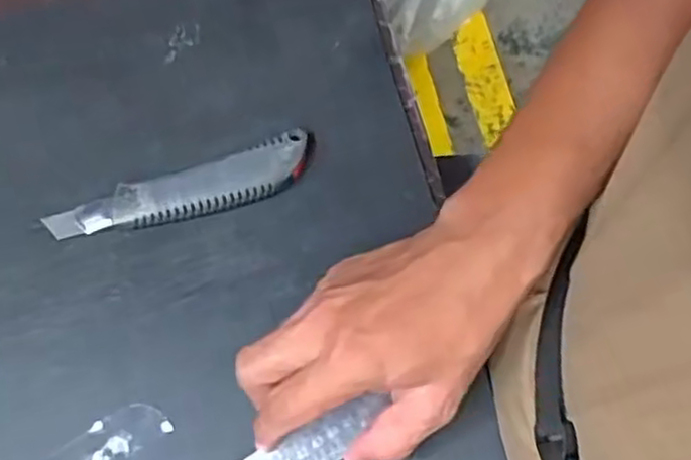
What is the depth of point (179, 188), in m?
0.44
